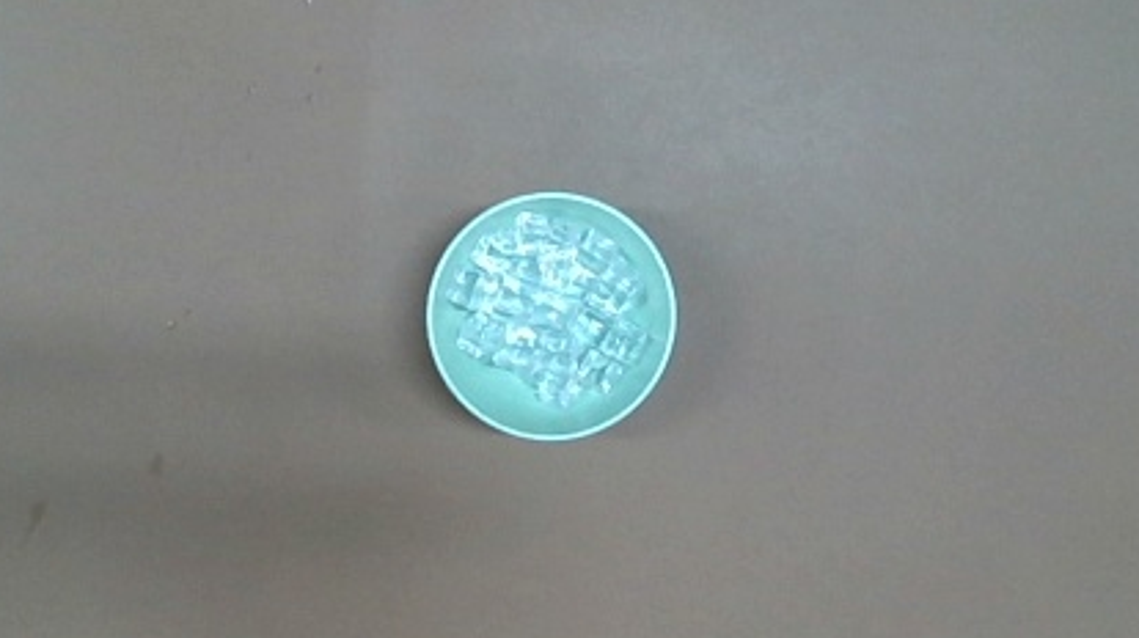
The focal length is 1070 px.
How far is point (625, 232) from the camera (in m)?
0.577
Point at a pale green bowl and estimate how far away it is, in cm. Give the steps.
Position in the image: (493, 394)
Edge pixels: (427, 317), (675, 317)
Span in the image = 675 − 427 = 248 px
Real span ≈ 13.5 cm
Depth = focal length × real span / span in the image = 1070 × 13.5 / 248 = 58.2 cm
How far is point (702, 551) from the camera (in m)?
0.651
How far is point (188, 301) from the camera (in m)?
0.617
